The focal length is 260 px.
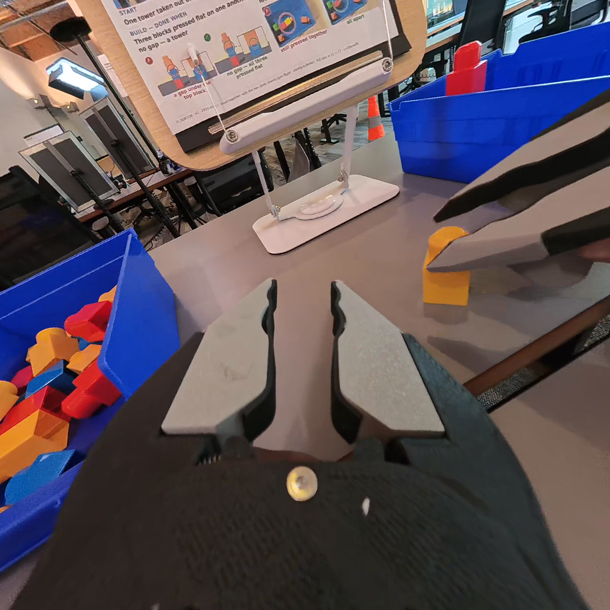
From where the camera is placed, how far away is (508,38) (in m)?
3.167

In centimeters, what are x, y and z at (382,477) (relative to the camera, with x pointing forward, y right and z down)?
(5.1, 1.5, 3.4)

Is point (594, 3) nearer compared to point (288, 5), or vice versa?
point (288, 5)

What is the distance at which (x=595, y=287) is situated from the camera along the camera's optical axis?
183 mm

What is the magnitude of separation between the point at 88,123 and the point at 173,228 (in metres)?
1.128

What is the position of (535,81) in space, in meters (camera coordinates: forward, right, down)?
(0.375, 0.337, -0.328)

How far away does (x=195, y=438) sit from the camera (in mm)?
61

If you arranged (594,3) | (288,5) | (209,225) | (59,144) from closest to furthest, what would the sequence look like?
(288,5)
(209,225)
(59,144)
(594,3)

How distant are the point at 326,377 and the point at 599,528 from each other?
0.147 metres

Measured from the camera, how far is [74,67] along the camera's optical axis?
178.1 centimetres

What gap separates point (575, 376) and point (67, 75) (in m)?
2.989

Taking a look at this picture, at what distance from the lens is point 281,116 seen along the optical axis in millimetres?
274

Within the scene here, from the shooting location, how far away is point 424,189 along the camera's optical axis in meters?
0.370

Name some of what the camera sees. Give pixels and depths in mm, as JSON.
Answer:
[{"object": "red block", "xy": [465, 69], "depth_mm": 297}, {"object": "blue bin", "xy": [142, 316], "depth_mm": 215}, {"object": "instruction sheet", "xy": [254, 52], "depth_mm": 272}]

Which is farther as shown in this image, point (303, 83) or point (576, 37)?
point (576, 37)

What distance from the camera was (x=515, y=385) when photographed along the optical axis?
160 mm

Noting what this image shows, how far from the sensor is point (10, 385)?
0.261 metres

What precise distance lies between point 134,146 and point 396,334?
1667 mm
